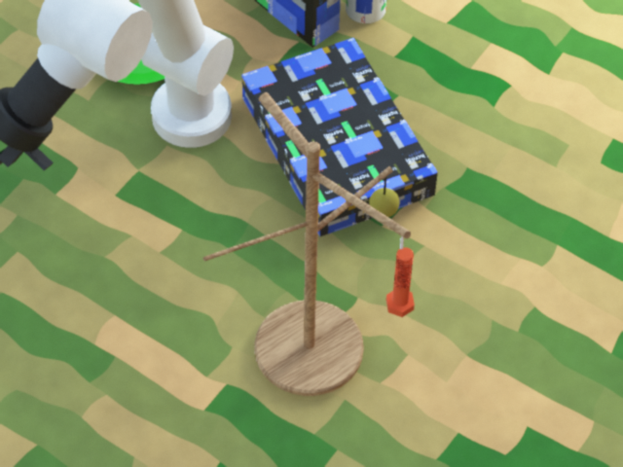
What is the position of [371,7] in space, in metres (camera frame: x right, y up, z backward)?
(0.097, 0.366, -2.688)

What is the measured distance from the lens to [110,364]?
2340mm

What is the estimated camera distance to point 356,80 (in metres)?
2.58

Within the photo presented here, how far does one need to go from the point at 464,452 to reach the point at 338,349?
0.759 feet

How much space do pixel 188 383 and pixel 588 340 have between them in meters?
0.57

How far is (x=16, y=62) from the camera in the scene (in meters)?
2.67

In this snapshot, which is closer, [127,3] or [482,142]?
[127,3]

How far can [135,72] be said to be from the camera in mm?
2651

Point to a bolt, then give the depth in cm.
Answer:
(401,287), 194.9 cm

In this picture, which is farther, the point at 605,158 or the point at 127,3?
the point at 605,158

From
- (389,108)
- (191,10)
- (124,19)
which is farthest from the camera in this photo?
(389,108)

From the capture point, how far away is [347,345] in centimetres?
234.7

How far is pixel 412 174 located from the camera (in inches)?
97.27

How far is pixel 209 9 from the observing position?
2739 mm

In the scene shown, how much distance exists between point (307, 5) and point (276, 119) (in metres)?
0.65

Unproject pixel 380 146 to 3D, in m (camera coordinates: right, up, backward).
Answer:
(0.103, 0.131, -2.501)

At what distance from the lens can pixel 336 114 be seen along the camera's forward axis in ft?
8.32

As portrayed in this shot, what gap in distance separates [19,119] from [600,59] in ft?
3.45
